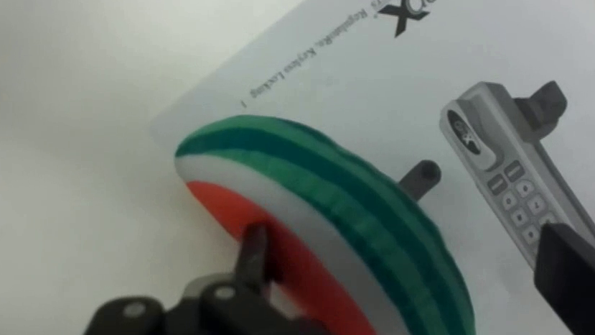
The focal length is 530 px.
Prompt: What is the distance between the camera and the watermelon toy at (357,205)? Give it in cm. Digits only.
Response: 15.4

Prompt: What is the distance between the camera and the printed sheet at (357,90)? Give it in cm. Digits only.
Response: 18.9

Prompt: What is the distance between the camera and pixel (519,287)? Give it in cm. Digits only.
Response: 20.0

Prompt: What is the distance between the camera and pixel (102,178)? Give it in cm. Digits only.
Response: 19.8

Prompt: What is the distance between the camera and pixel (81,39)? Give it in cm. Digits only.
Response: 19.1

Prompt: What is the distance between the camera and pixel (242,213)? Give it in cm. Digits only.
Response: 15.9

